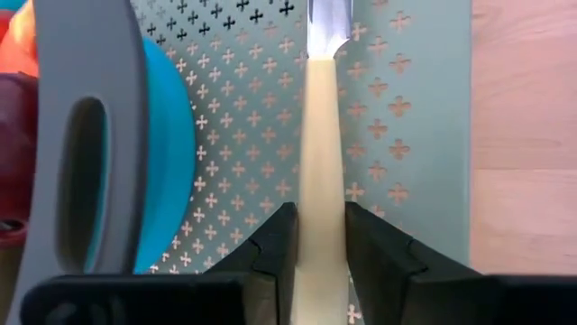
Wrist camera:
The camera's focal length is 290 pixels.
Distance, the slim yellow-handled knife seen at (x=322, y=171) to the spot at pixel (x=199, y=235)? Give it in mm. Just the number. 82
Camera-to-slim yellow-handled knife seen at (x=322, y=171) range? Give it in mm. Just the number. 97
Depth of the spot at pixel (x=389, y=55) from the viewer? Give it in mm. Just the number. 109
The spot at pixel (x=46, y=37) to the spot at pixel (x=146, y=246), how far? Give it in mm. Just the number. 89
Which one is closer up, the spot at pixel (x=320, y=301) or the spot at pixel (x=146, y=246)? spot at pixel (x=320, y=301)
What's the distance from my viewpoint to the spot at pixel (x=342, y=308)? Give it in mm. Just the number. 95
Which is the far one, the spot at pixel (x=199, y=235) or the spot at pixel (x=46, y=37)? spot at pixel (x=199, y=235)
